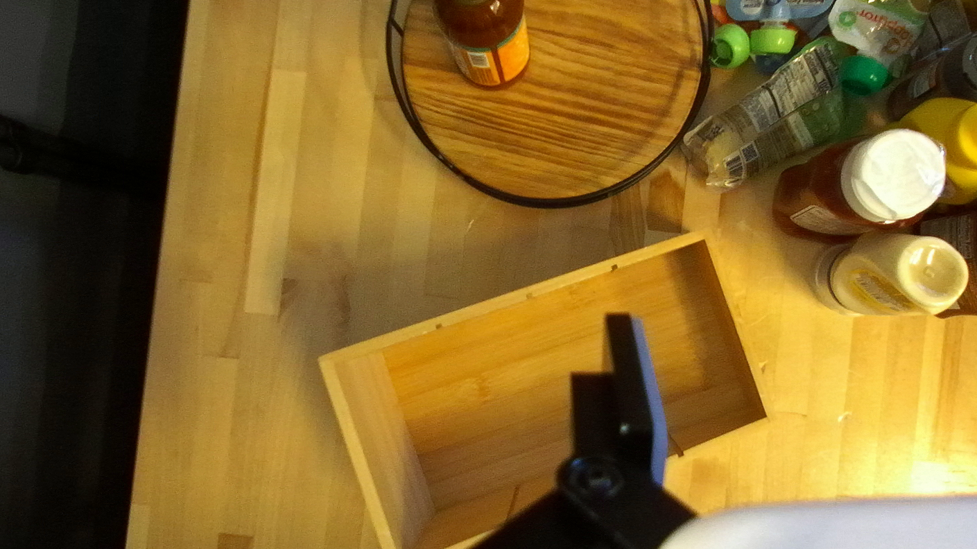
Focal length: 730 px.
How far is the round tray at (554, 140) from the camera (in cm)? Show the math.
Real size ≈ 24.4 cm
Opposite edges: (387, 54), (706, 54)
Size in the image = 706 − 387 = 319 px
Depth = focal length × real size / size in the image = 730 × 24.4 / 319 = 55.8 cm
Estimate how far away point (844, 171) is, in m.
0.43
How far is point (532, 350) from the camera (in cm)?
56.3
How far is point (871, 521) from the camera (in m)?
0.08
